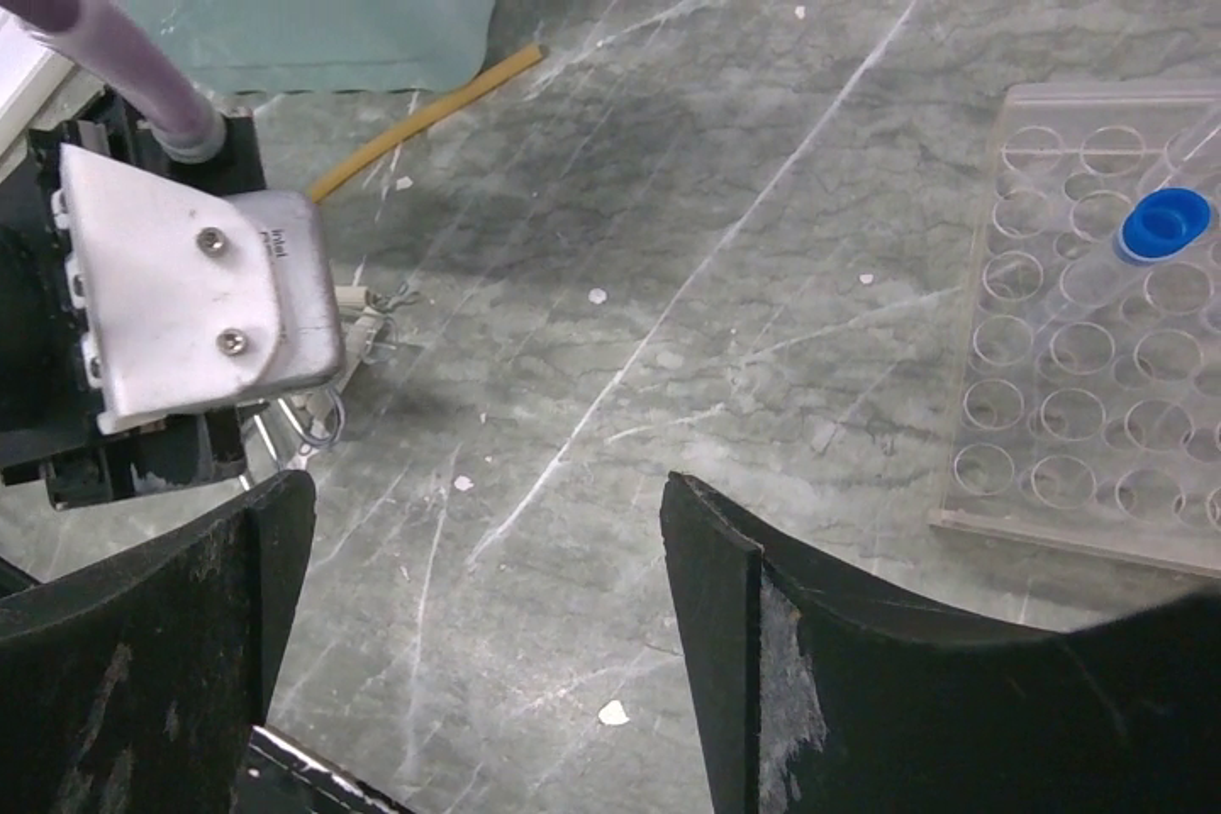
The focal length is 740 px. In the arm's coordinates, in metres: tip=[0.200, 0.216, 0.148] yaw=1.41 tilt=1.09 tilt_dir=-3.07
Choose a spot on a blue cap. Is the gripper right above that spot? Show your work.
Blue cap: at (1169, 219)
Where the gripper would land: (651, 512)
Offset right in the picture ≈ 0.136 m
Offset up in the picture ≈ 0.060 m
Picture right, in the arm's axes = (cos(yaw), sin(yaw)) = (cos(1.41), sin(1.41)) = (0.160, 0.987)
Picture up, in the arm's axes = (-sin(yaw), cos(yaw)) = (-0.987, 0.160)
Move = offset right × picture right + offset up × picture up = 0.136 × (0.160, 0.987) + 0.060 × (-0.987, 0.160) = (-0.037, 0.144) m
Target = tip + move = (0.200, 0.216) + (-0.037, 0.144) = (0.163, 0.360) m
Length of the move = √((-0.037)² + 0.144²) = 0.149 m
Lined up (within 0.02 m)? 0.149 ≥ 0.02, so no
